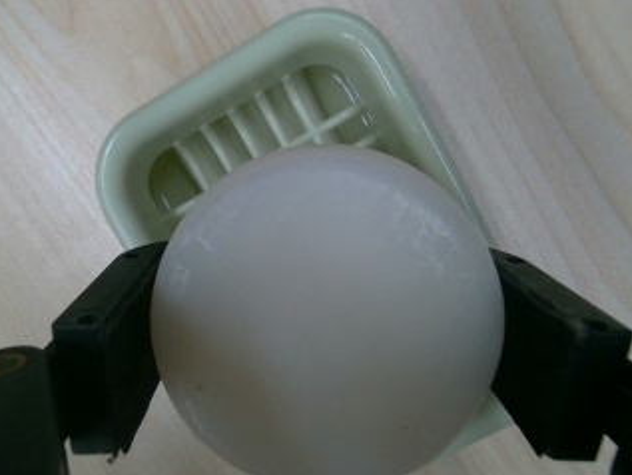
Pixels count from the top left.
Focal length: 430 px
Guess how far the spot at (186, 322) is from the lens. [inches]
Roughly 2.9 in.
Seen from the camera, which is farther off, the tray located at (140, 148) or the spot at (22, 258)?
The spot at (22, 258).
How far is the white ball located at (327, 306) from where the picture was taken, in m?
Roughly 0.074 m.
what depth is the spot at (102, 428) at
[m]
Roughly 0.066 m.
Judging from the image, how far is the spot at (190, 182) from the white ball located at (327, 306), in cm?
Roughly 7.1 cm.
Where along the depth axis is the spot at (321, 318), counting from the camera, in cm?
Roughly 7.4 cm.
